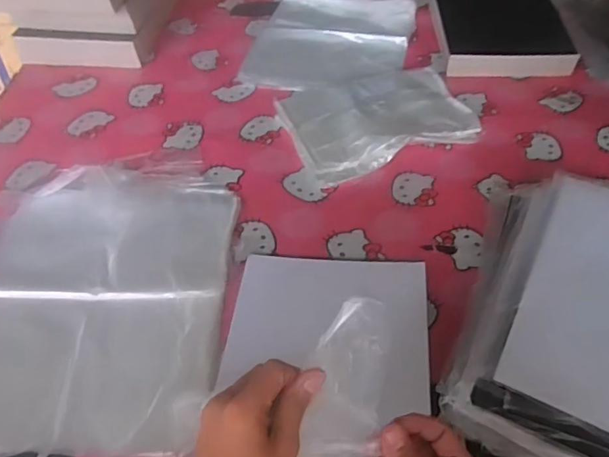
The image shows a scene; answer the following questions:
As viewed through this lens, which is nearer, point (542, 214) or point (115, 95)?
point (542, 214)

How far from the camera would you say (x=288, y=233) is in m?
0.807

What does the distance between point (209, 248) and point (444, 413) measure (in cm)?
40.4

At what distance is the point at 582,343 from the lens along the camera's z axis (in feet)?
1.867

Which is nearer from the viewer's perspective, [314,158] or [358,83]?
[314,158]

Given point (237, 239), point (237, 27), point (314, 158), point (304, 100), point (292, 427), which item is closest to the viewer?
point (292, 427)

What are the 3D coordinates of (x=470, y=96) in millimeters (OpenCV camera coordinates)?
(334, -261, 1051)

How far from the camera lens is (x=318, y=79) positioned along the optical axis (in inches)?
42.49

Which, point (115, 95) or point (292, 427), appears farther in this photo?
point (115, 95)

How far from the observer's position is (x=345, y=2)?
1307mm

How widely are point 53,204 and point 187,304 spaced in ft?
1.040

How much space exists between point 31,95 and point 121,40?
8.53 inches

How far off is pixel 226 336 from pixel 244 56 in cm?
73.1

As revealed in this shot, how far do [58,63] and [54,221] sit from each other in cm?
47.3

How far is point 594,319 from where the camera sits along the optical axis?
586mm

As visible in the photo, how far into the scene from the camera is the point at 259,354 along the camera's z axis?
0.659 meters

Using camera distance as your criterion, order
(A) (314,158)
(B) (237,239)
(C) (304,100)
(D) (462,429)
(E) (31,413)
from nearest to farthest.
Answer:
(D) (462,429) → (E) (31,413) → (B) (237,239) → (A) (314,158) → (C) (304,100)

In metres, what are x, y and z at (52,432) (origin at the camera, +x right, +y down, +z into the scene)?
(-0.288, 0.235, 0.593)

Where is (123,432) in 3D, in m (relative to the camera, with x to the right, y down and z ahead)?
(-0.208, 0.236, 0.593)

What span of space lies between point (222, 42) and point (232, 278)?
2.336 ft

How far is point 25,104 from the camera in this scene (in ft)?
3.561

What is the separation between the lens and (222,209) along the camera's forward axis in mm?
829

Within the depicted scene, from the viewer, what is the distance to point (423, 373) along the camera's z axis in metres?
0.622
